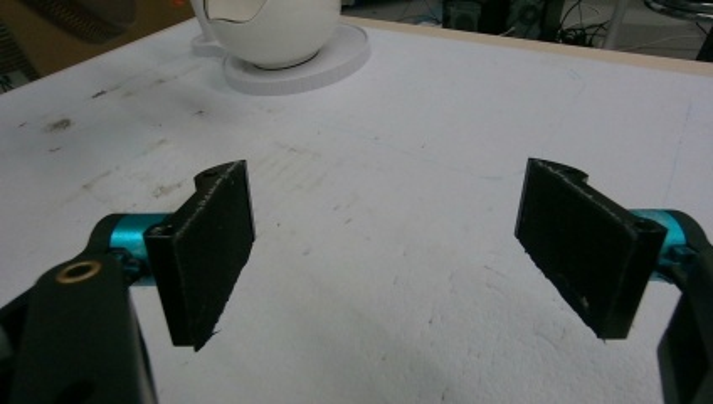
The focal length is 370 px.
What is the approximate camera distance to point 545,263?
0.311 feet

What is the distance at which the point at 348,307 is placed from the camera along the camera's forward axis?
181mm

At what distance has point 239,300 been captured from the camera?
0.628 ft

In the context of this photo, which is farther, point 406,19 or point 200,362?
point 406,19

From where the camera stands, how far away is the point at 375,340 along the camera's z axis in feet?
0.546

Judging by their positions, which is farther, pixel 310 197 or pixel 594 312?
pixel 310 197

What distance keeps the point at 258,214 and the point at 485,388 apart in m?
0.162

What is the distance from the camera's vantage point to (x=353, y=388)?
0.501 feet

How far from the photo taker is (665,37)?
1693 mm

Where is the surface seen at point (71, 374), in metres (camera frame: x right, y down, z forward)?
(-0.037, 0.023, 0.047)

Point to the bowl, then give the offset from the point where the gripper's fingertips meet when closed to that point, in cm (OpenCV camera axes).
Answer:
(269, 29), offset (-8.6, -16.1, 21.4)

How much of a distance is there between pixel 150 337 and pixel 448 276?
153 mm

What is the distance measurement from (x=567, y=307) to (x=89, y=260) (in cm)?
18.0

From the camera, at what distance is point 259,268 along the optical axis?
0.673 feet

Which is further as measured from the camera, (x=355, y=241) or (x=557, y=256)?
(x=355, y=241)

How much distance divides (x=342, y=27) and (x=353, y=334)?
1.263 ft

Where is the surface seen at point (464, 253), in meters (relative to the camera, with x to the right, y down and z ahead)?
(0.058, 0.028, 0.195)

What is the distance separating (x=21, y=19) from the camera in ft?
4.714
